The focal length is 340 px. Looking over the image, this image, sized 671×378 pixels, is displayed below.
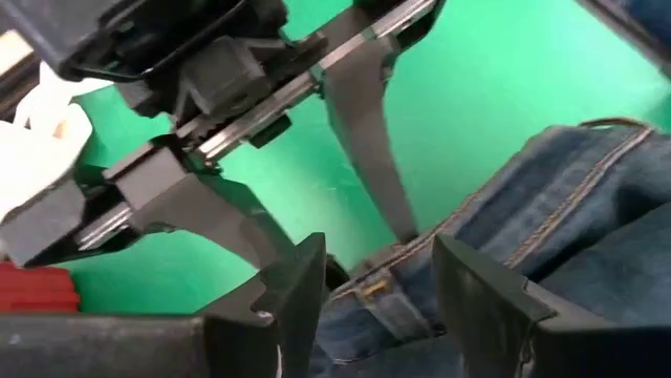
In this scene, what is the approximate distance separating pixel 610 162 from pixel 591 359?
0.184 meters

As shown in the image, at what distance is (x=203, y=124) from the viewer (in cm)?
11.9

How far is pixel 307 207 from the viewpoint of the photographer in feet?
0.975

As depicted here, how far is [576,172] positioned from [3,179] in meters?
0.563

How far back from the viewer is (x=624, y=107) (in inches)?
9.98

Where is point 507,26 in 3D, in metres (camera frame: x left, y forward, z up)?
(-0.148, 0.293, 0.144)

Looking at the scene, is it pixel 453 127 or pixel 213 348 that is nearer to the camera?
pixel 213 348

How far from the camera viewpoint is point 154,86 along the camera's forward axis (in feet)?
0.350

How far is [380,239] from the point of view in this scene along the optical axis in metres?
0.275

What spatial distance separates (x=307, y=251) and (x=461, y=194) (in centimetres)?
20.6

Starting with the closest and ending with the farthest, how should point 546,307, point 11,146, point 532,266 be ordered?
point 546,307 → point 532,266 → point 11,146

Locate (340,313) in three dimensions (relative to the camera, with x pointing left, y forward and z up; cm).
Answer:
(-0.1, 23.0, -8.2)

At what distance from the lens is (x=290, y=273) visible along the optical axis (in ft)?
0.252

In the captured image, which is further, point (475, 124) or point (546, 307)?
point (475, 124)

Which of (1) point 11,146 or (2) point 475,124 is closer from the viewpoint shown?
(2) point 475,124

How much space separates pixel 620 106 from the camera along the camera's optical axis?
10.02 inches

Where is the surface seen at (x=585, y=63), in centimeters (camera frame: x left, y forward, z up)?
(-19.8, 26.9, 10.3)

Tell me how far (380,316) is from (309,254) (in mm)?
155

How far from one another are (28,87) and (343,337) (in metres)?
0.469

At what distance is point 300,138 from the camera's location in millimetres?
316

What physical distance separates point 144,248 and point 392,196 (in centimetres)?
29.0

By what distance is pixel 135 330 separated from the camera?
1.40 inches

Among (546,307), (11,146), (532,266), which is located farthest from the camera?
(11,146)
